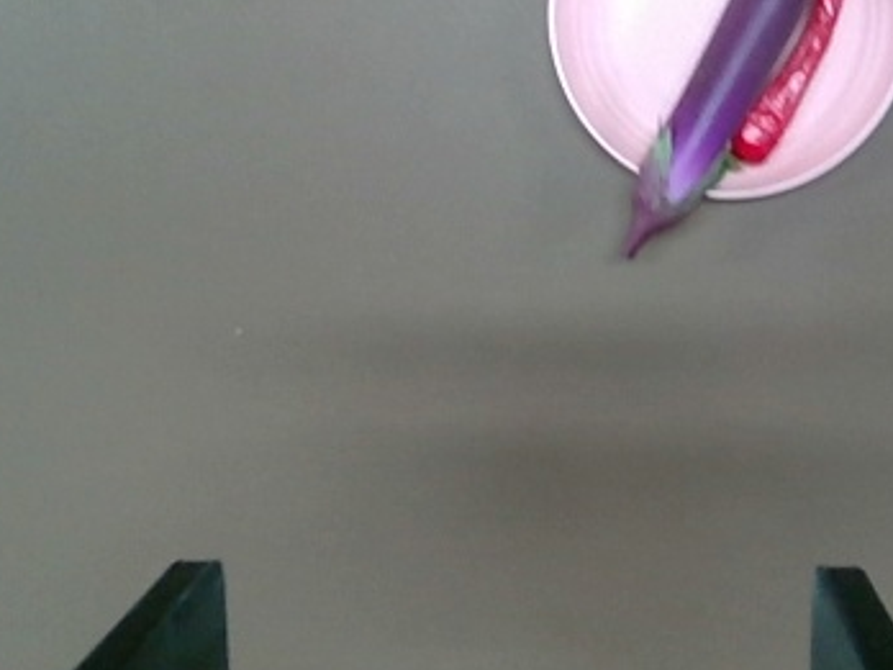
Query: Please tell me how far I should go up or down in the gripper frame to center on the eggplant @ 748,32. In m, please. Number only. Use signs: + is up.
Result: +0.122
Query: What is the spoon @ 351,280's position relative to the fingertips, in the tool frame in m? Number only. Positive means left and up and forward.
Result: No spoon visible.
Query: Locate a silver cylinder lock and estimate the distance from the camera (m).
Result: Silver cylinder lock not visible.
